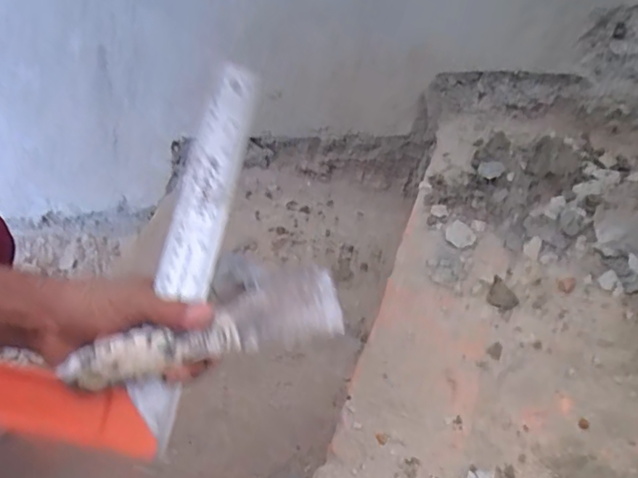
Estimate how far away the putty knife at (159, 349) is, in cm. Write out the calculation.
Opposite edges: (55, 369), (339, 302)
True span parallel to the image plane ≈ 20.4 cm
Span in the image = sqrt((339 - 55)^2 + (369 - 302)^2) = 292 px
Focal length ≈ 580 px
Depth = focal length * true span / span in the image = 580 * 20.4 / 292 = 40.5 cm
